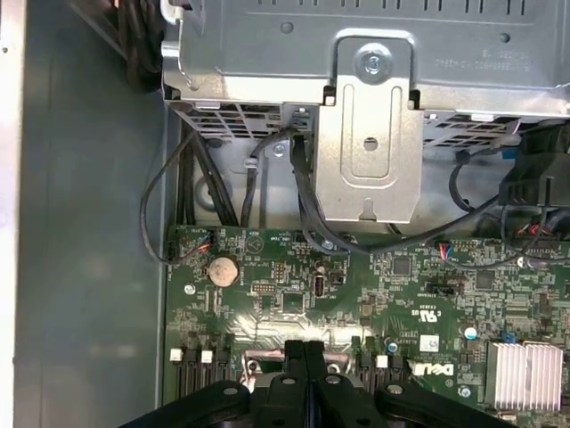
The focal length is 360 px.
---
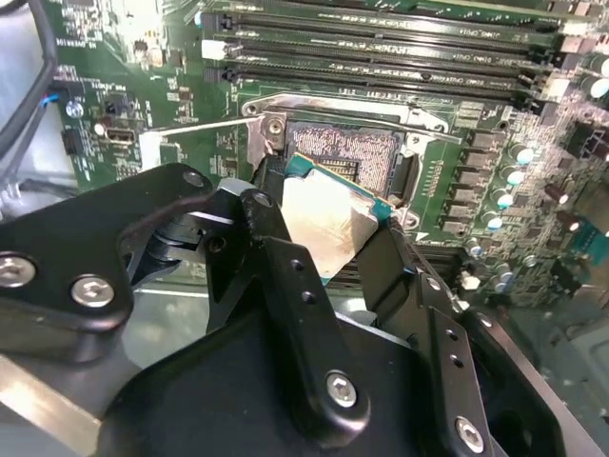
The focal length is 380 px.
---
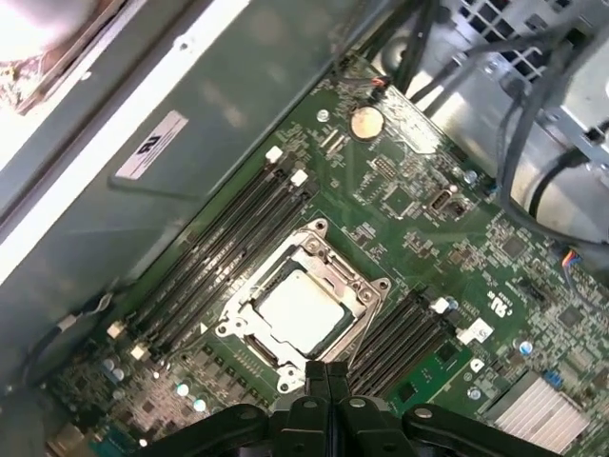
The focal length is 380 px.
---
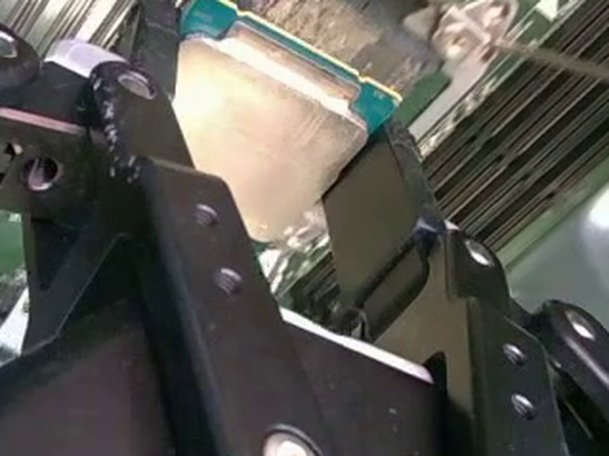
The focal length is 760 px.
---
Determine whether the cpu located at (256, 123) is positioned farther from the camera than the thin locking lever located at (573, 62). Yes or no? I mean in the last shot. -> No.
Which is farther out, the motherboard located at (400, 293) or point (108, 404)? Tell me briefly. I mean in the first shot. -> The motherboard located at (400, 293) lies farther out.
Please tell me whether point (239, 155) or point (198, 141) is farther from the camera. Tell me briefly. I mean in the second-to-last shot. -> Probably point (239, 155).
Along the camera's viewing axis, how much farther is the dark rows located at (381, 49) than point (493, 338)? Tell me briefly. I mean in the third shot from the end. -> Approximately 6.3 cm.
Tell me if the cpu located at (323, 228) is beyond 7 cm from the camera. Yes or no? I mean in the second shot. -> Yes.
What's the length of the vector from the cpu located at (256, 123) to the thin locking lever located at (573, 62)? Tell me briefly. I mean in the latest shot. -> It's about 9.8 cm.
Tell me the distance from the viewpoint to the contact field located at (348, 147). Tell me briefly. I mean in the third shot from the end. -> That's 19.2 cm.
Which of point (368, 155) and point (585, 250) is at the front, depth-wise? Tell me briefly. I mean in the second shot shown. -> Pretty sure it's point (368, 155).
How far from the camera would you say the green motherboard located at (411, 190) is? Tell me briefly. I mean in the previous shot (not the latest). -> About 24.0 cm from the camera.
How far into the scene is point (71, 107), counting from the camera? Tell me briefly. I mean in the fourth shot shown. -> It's about 10.6 cm away.
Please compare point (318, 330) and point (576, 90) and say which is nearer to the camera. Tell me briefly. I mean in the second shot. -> Point (318, 330) is nearer.
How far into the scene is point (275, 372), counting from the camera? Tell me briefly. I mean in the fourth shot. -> About 7.1 cm from the camera.
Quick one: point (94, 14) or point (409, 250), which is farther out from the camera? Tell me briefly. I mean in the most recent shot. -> That would be point (94, 14).
